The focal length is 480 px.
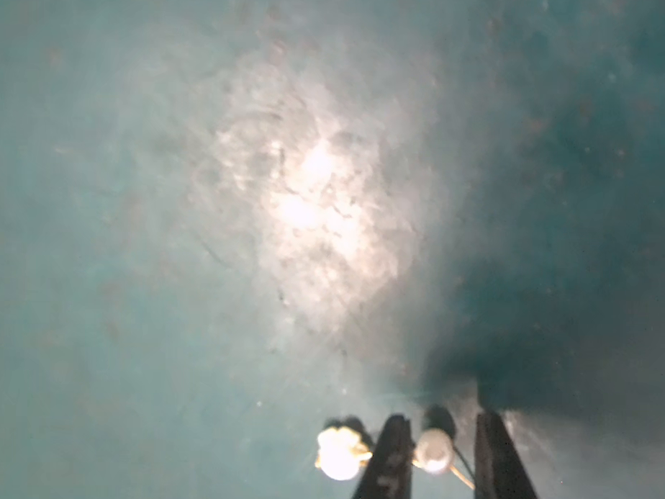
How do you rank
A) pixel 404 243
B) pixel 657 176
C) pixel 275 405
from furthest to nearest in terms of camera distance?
pixel 275 405
pixel 404 243
pixel 657 176

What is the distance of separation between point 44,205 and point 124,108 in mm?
33

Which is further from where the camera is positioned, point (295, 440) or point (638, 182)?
point (295, 440)

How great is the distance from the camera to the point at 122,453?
0.15 m

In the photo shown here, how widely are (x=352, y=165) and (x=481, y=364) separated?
0.05m

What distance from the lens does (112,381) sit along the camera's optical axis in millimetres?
140

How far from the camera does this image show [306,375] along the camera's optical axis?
122mm

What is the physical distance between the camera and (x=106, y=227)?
126mm

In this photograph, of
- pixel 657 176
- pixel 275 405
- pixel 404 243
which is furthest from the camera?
pixel 275 405

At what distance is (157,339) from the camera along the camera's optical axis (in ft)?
0.43

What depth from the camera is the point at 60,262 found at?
13.3cm

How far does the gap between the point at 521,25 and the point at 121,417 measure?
132 mm

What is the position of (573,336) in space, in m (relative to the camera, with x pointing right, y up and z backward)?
(0.051, -0.017, -0.097)

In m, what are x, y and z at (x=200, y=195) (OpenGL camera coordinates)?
(-0.028, 0.012, -0.115)

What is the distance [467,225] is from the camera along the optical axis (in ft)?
0.32

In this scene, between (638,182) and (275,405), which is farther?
(275,405)

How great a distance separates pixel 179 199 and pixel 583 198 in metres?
0.09

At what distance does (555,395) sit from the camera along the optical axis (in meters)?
0.10

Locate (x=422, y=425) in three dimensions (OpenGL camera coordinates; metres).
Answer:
(0.022, -0.037, -0.116)

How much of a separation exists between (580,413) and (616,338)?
18 millimetres

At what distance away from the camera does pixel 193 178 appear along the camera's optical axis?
11.4 cm

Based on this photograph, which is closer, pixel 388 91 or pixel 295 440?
pixel 388 91

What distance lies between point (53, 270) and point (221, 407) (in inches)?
2.03
